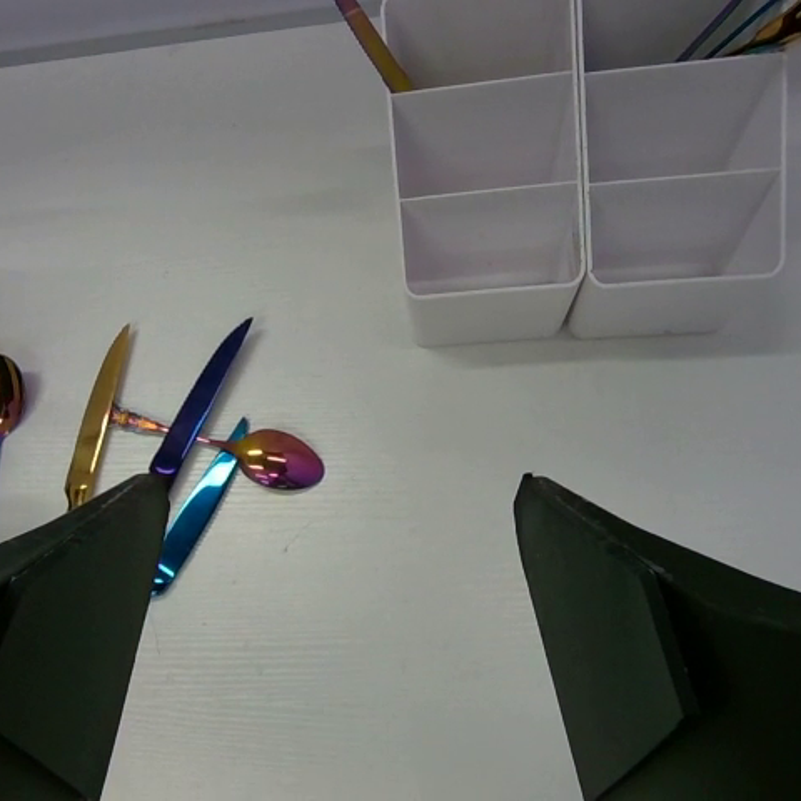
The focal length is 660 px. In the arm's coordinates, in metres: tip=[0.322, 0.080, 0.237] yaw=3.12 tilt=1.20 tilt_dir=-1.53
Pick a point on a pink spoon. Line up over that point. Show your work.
Pink spoon: at (279, 461)
Where the gripper would land: (407, 575)
Offset right in the picture ≈ -0.073 m
Offset up in the picture ≈ 0.066 m
Picture right, in the arm's axes = (cos(yaw), sin(yaw)) = (cos(3.12), sin(3.12)) = (-1.000, 0.022)
Picture up, in the arm's axes = (-sin(yaw), cos(yaw)) = (-0.022, -1.000)
Move = offset right × picture right + offset up × picture up = -0.073 × (-1.000, 0.022) + 0.066 × (-0.022, -1.000) = (0.072, -0.068) m
Target = tip + move = (0.322, 0.080) + (0.072, -0.068) = (0.394, 0.012) m
Distance to move = √(0.072² + (-0.068)²) = 0.099 m
Lined up before the move (within 0.02 m)? 0.099 ≥ 0.02, so no
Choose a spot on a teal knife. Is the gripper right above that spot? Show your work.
Teal knife: at (194, 508)
Where the gripper would land: (407, 575)
Offset right in the picture ≈ -0.128 m
Offset up in the picture ≈ 0.041 m
Picture right, in the arm's axes = (cos(yaw), sin(yaw)) = (cos(3.12), sin(3.12)) = (-1.000, 0.022)
Picture up, in the arm's axes = (-sin(yaw), cos(yaw)) = (-0.022, -1.000)
Move = offset right × picture right + offset up × picture up = -0.128 × (-1.000, 0.022) + 0.041 × (-0.022, -1.000) = (0.127, -0.044) m
Target = tip + move = (0.322, 0.080) + (0.127, -0.044) = (0.449, 0.036) m
Distance to move = √(0.127² + (-0.044)²) = 0.134 m
Lined up (within 0.02 m)? 0.134 ≥ 0.02, so no
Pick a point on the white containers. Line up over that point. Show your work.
White containers: at (576, 184)
Where the gripper would land: (407, 575)
Offset right in the picture ≈ 0.097 m
Offset up in the picture ≈ 0.183 m
Picture right, in the arm's axes = (cos(yaw), sin(yaw)) = (cos(3.12), sin(3.12)) = (-1.000, 0.022)
Picture up, in the arm's axes = (-sin(yaw), cos(yaw)) = (-0.022, -1.000)
Move = offset right × picture right + offset up × picture up = 0.097 × (-1.000, 0.022) + 0.183 × (-0.022, -1.000) = (-0.101, -0.181) m
Target = tip + move = (0.322, 0.080) + (-0.101, -0.181) = (0.221, -0.101) m
Distance to move = √((-0.101)² + (-0.181)²) = 0.207 m
Lined up before the move (within 0.02 m)? 0.207 ≥ 0.02, so no
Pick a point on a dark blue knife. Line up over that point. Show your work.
Dark blue knife: at (201, 401)
Where the gripper would land: (407, 575)
Offset right in the picture ≈ -0.127 m
Offset up in the picture ≈ 0.108 m
Picture right, in the arm's axes = (cos(yaw), sin(yaw)) = (cos(3.12), sin(3.12)) = (-1.000, 0.022)
Picture up, in the arm's axes = (-sin(yaw), cos(yaw)) = (-0.022, -1.000)
Move = offset right × picture right + offset up × picture up = -0.127 × (-1.000, 0.022) + 0.108 × (-0.022, -1.000) = (0.125, -0.111) m
Target = tip + move = (0.322, 0.080) + (0.125, -0.111) = (0.447, -0.031) m
Distance to move = √(0.125² + (-0.111)²) = 0.167 m
Lined up before the move (within 0.02 m)? 0.167 ≥ 0.02, so no
